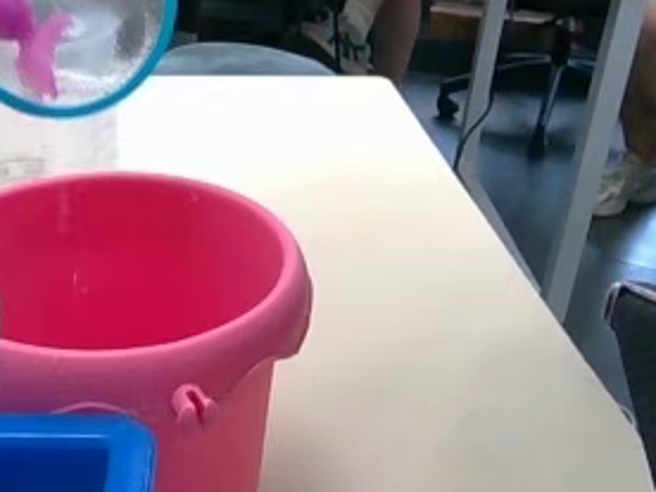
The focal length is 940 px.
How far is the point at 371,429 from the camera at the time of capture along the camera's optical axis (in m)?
0.36

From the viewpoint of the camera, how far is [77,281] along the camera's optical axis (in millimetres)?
315

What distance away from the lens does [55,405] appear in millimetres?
224

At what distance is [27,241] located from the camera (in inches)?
11.85

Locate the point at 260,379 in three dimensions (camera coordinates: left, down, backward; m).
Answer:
(0.019, 0.036, -0.257)

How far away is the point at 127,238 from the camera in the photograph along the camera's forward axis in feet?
1.04

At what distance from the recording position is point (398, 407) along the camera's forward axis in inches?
14.87

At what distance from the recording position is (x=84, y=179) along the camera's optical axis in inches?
12.04

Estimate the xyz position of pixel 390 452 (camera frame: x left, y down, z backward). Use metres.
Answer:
(-0.022, 0.077, -0.352)

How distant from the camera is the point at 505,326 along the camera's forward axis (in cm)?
44.1

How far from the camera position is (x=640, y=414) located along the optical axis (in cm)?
10.1
